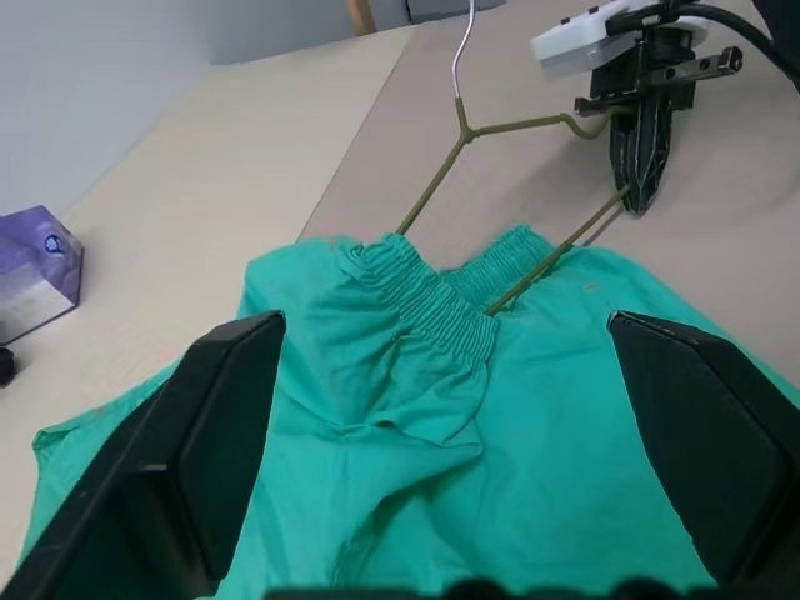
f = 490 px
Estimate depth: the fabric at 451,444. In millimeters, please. around 236 mm
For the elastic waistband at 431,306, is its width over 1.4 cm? yes
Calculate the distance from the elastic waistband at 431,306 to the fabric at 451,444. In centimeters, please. around 7.3 cm
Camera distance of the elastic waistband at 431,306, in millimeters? around 265 mm
